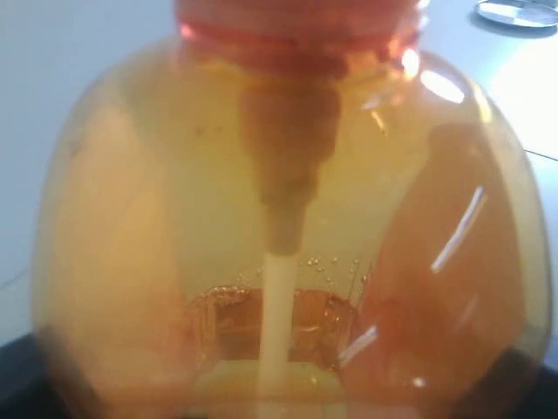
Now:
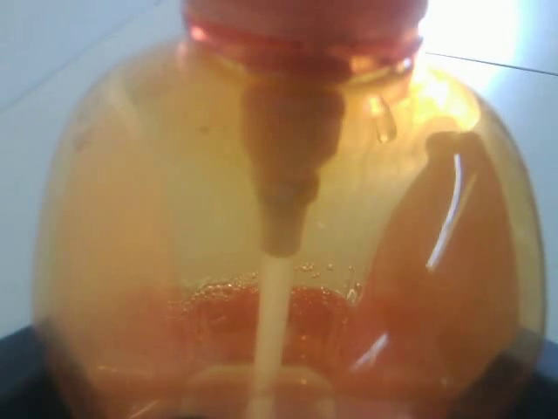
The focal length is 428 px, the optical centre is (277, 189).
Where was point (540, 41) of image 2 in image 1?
out of view
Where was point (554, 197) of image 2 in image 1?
out of view
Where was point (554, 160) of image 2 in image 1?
out of view
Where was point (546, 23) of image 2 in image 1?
out of view
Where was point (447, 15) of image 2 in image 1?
[540, 117]
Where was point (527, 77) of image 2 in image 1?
out of view
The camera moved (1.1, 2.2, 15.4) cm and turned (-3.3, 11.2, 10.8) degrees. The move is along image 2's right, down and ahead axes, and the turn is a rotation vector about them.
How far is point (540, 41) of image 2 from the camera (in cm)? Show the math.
In image 1: out of view, so can't triangulate
Depth by eye ≈ 56.3 cm
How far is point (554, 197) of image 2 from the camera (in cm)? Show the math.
In image 1: out of view, so can't triangulate
Depth by eye ≈ 36.0 cm
